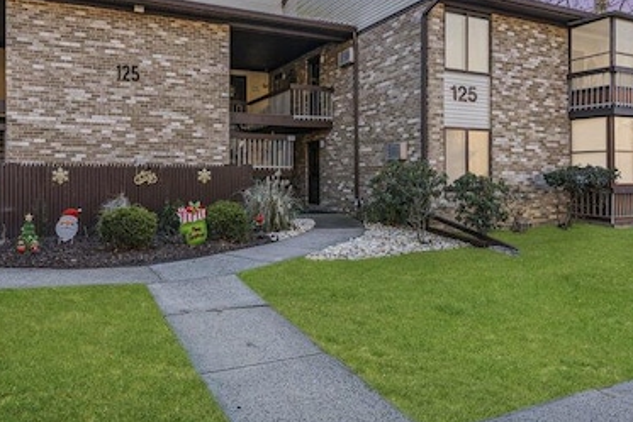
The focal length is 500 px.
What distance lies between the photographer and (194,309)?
5678 mm

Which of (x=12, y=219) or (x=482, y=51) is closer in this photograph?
(x=12, y=219)

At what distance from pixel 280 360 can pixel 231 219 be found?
5.38m

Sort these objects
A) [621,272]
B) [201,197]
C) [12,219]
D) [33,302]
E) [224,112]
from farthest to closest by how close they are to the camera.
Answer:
[224,112] > [201,197] > [12,219] > [621,272] > [33,302]

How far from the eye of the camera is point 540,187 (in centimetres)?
1360

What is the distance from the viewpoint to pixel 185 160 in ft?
43.6

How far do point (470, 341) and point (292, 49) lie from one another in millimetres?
13298

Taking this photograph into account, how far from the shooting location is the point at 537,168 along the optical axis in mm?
13554

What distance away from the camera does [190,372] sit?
4051 millimetres

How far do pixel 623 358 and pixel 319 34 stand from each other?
1184cm

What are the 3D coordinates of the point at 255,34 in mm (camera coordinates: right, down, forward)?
(-1815, -5245, 14536)

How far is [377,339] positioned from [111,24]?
11042mm

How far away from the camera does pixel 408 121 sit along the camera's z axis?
12385 millimetres

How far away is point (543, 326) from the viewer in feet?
18.0

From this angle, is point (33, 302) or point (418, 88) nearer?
point (33, 302)

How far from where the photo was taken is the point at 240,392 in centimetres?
378

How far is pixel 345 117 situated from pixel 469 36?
410 cm

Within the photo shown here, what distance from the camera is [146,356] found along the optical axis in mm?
4295

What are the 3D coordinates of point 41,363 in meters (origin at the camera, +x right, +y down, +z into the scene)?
(-2.18, 1.20, 4.03)

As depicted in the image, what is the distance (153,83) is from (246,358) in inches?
402

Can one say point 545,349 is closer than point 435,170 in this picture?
Yes

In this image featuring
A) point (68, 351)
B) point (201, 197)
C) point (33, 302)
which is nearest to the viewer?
point (68, 351)

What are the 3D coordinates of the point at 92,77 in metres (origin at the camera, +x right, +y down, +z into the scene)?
(-5.56, -3.34, 12.14)
